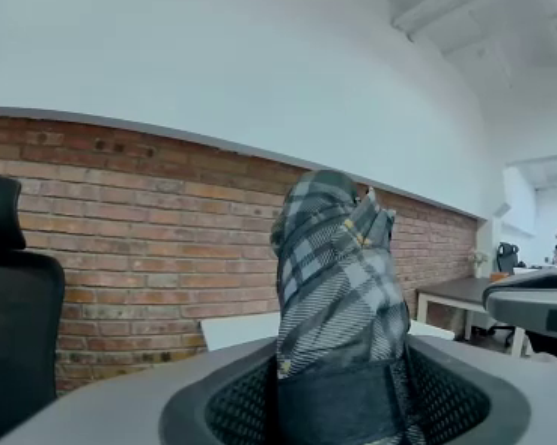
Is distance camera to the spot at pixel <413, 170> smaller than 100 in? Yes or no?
yes

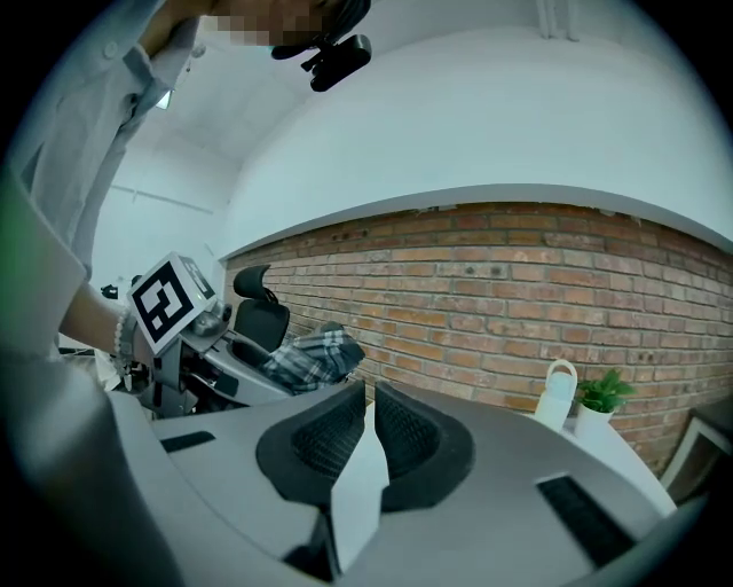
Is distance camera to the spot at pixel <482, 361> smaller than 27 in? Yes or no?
yes

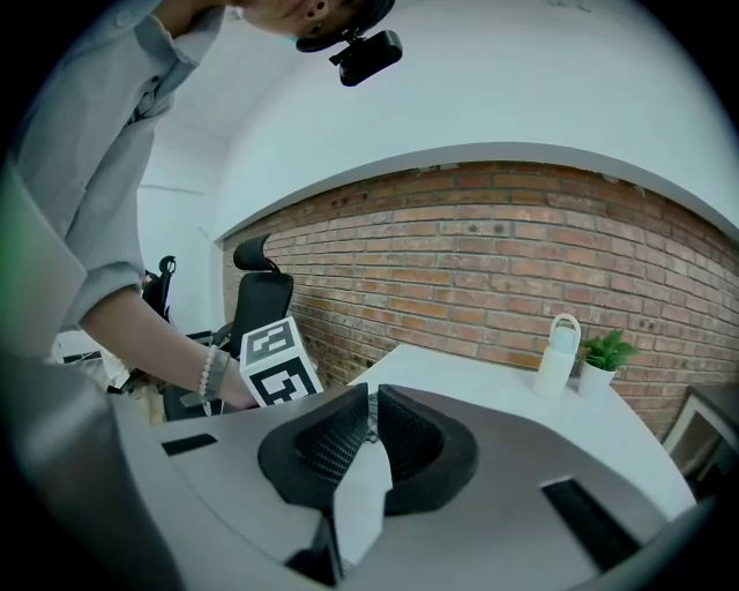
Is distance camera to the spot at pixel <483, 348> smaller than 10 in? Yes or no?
no

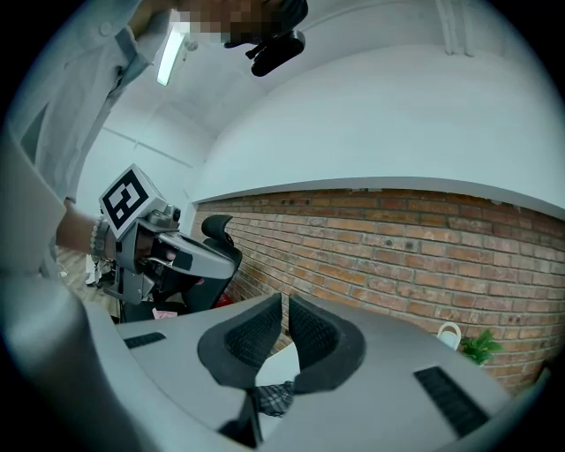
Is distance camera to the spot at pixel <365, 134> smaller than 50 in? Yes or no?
yes

